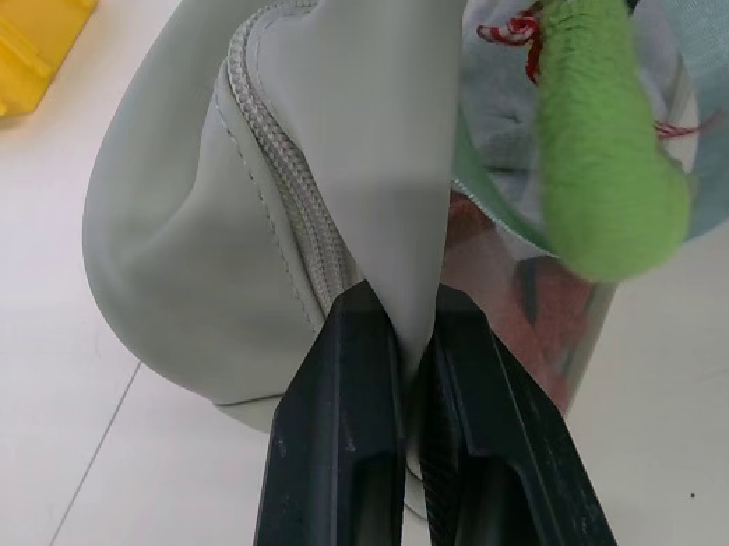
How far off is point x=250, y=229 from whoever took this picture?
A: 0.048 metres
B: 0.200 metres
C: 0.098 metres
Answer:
C
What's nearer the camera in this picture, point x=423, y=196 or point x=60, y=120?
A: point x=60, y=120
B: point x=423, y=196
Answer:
B
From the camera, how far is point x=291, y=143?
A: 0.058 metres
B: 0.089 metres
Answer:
B
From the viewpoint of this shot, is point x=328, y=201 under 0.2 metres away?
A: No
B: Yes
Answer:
B
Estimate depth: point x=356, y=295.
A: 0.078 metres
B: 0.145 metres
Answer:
A
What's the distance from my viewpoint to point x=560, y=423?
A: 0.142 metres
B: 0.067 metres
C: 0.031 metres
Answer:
B
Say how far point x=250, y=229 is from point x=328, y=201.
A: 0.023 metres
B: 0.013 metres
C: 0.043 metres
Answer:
A
